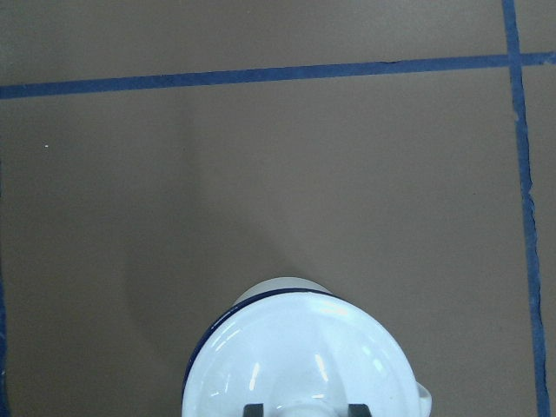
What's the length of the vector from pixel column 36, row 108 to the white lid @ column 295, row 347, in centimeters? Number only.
26.2
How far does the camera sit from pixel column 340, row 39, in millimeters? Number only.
305
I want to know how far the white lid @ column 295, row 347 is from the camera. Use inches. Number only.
7.4
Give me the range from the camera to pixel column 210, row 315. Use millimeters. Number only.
299
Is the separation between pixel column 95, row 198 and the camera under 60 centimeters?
yes
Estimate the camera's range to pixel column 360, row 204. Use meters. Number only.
0.303
